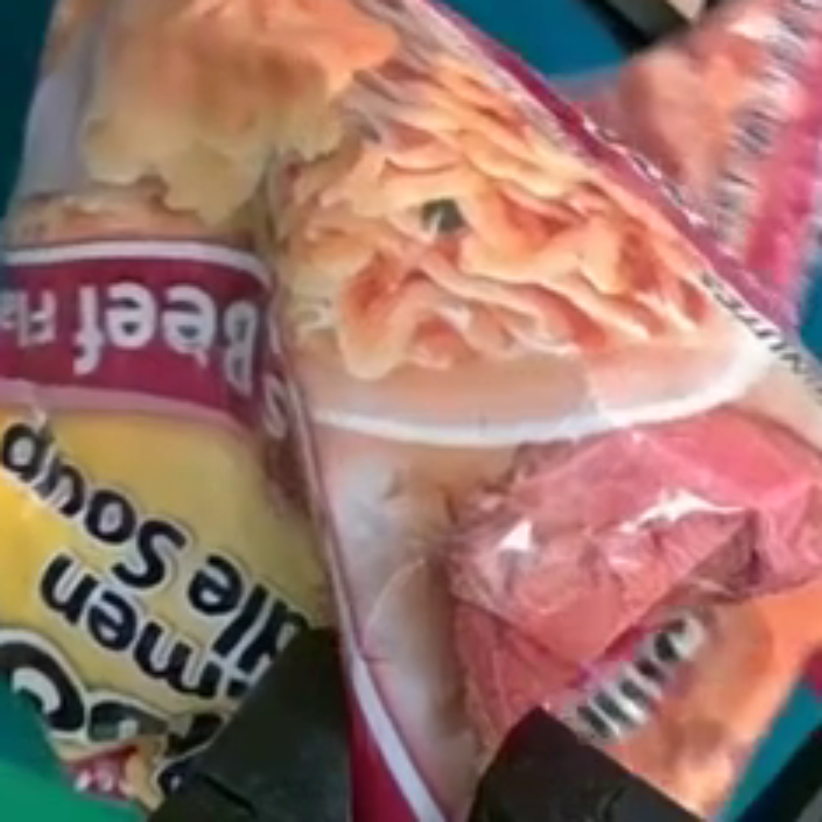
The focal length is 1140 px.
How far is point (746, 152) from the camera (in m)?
0.122
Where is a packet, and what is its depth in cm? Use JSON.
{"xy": [393, 397], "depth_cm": 9.0}
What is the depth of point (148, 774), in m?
0.121
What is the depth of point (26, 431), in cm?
12.2
